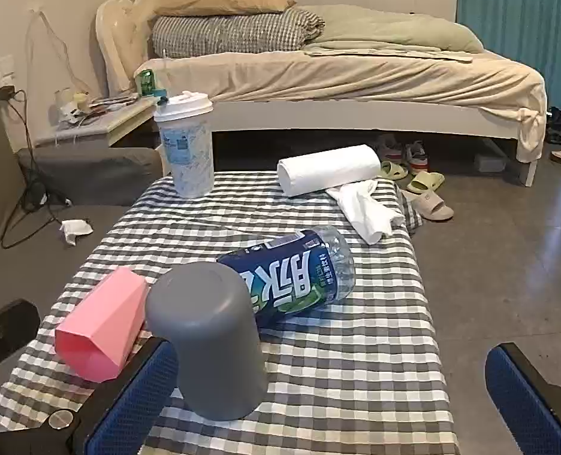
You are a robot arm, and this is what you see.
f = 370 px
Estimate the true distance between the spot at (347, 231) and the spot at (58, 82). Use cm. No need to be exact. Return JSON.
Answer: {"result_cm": 150}
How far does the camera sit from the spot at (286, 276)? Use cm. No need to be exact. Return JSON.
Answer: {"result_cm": 30}
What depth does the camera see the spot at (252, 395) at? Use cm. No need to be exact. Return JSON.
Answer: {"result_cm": 24}
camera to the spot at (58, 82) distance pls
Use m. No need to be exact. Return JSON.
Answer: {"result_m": 1.30}
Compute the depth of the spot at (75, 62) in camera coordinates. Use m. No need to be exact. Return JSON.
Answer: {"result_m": 1.38}
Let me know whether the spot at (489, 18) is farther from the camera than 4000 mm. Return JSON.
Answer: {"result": false}
